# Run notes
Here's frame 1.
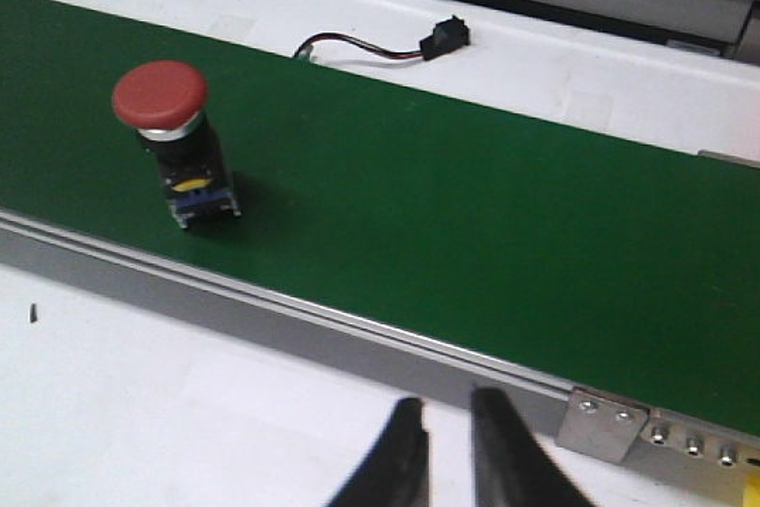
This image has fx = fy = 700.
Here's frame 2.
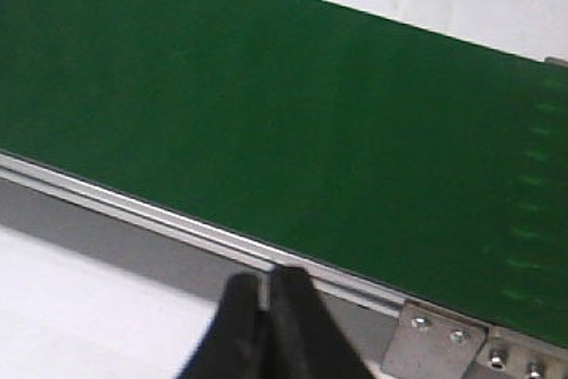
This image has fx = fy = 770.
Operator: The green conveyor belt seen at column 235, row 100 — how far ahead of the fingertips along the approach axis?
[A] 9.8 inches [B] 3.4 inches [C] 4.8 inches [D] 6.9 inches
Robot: [A]
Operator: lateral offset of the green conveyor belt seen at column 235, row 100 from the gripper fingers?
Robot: Left by 0.7 inches.
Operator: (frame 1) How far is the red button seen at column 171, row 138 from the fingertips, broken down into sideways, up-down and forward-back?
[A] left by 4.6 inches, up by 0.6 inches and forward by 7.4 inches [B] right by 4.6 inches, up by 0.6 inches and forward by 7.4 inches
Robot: [A]
